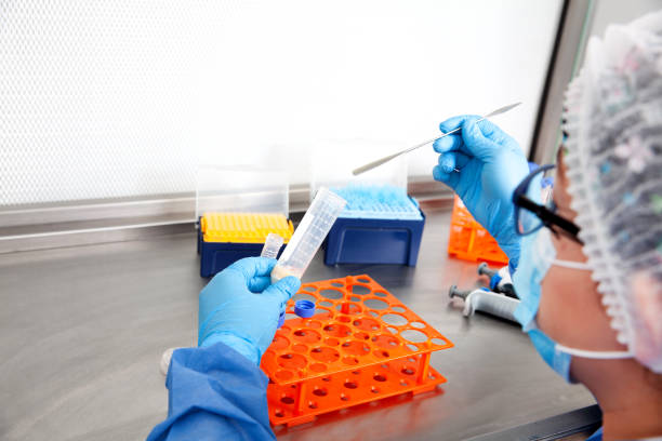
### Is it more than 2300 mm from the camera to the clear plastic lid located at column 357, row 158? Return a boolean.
False

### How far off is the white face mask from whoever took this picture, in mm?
About 570 mm.

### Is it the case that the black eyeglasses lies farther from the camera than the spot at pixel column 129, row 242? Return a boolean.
False

